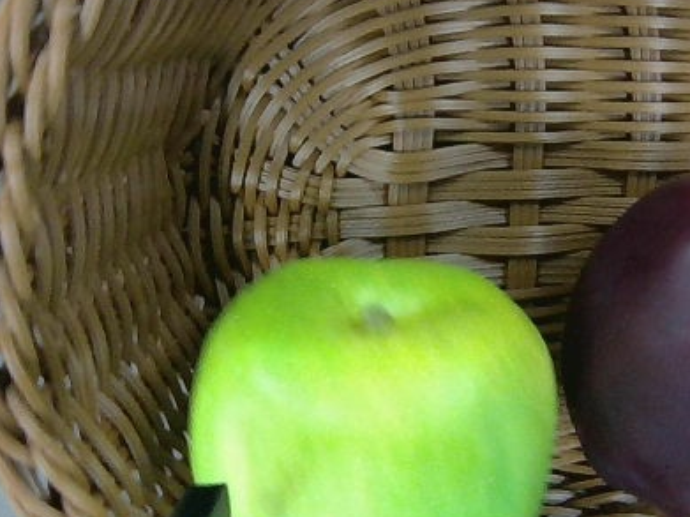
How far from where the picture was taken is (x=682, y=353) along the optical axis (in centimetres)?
17.5

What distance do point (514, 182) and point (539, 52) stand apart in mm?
36

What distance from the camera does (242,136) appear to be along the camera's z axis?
0.219m

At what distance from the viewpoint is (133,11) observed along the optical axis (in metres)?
0.162

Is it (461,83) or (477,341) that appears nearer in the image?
(477,341)

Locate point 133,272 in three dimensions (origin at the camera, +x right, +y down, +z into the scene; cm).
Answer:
(-5.1, 0.3, 20.4)

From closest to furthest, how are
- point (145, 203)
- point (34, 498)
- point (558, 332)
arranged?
point (34, 498) → point (145, 203) → point (558, 332)

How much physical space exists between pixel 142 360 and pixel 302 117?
0.242 feet

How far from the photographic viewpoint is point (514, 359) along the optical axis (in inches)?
7.15

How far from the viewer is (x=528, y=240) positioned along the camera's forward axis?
229 millimetres

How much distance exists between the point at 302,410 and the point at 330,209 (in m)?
0.071

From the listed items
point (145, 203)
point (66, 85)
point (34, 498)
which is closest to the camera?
point (66, 85)

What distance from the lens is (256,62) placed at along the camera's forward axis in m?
0.213

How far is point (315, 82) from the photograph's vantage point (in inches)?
8.53

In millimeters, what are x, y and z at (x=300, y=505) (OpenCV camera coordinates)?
(-9, 49, 170)

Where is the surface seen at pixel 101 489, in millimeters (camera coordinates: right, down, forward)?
(-52, 49, 185)

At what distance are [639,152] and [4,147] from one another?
161 millimetres

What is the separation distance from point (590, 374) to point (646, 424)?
0.057ft

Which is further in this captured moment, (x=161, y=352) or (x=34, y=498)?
(x=161, y=352)

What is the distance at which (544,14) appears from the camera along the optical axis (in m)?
0.214

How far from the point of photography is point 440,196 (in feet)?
0.745

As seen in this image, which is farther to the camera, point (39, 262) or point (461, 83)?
point (461, 83)

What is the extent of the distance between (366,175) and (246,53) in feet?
0.147
